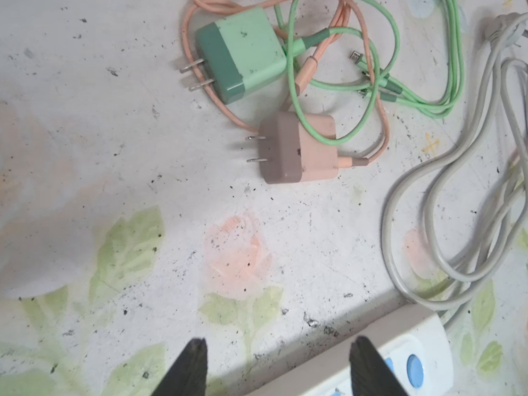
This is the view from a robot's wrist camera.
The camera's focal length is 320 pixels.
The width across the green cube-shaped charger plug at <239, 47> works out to 4.8 centimetres.
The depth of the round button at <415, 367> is 21.4 centimetres.
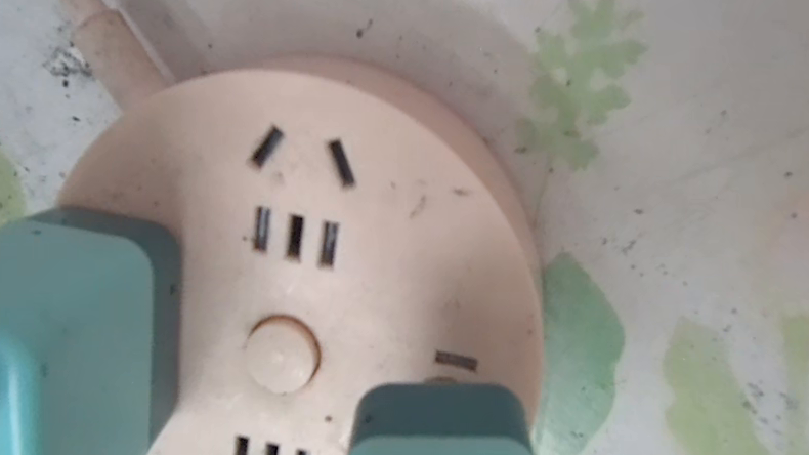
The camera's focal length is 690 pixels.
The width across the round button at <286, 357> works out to 1.4 centimetres.
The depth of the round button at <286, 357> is 12.9 centimetres.
